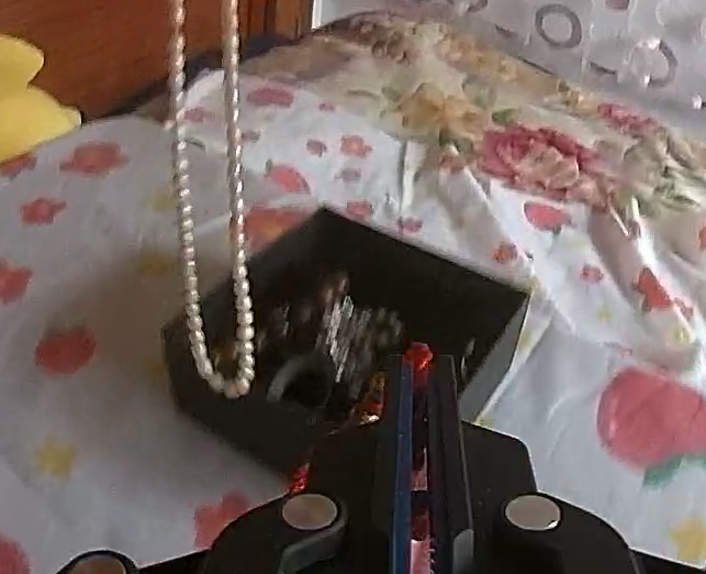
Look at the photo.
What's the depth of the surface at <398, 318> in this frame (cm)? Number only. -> 37.3
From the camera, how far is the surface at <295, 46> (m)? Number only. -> 1.304
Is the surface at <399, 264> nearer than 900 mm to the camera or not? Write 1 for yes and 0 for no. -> 1
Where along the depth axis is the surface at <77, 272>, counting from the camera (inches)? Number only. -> 15.7
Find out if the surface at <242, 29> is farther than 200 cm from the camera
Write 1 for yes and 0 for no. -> 0
